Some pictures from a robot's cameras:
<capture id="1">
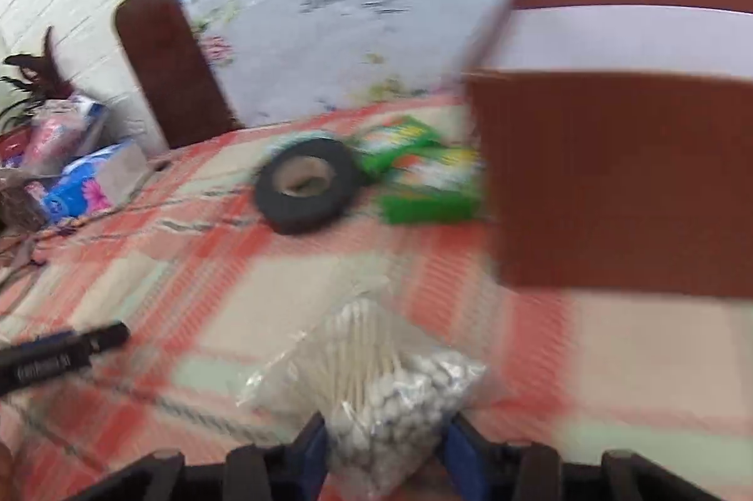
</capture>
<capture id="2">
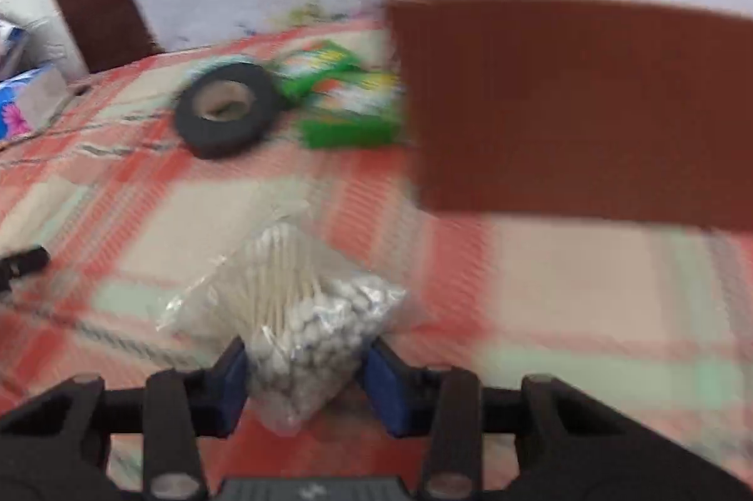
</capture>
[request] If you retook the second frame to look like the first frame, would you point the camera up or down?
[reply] up
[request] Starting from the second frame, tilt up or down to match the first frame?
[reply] up
